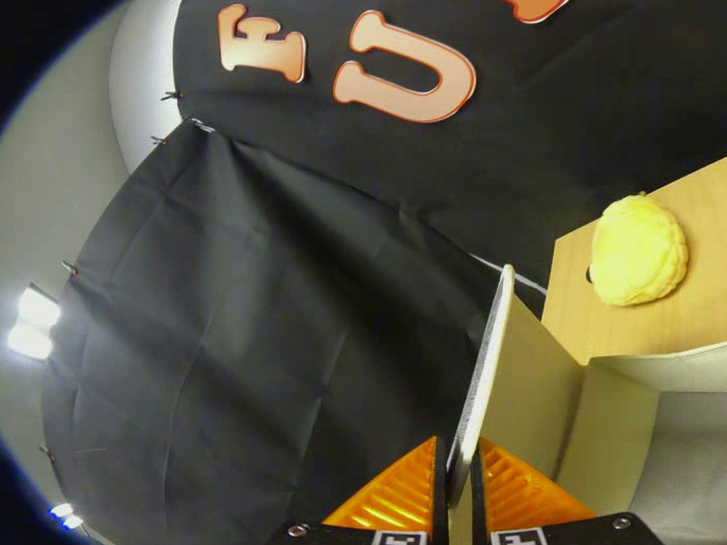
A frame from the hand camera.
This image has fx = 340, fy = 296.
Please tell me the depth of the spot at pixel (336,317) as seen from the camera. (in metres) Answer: 0.957 m
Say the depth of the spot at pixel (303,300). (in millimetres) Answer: 977 mm
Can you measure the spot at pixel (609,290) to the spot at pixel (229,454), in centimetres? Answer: 102.3 cm
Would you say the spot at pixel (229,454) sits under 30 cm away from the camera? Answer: no
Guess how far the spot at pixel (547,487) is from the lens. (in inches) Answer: 3.0 in
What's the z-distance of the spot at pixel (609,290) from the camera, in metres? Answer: 0.374 m
